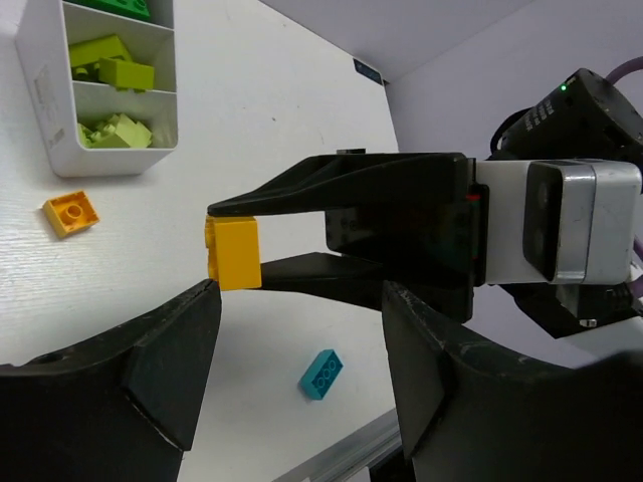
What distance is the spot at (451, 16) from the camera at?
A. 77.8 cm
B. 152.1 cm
A

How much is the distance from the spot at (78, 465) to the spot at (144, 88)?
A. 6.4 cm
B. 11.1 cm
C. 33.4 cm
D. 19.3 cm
C

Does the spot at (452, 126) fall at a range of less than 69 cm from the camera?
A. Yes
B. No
B

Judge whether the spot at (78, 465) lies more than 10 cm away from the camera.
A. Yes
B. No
B

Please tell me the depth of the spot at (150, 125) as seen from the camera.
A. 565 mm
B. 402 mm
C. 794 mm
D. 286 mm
B

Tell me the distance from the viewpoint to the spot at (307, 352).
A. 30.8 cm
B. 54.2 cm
B

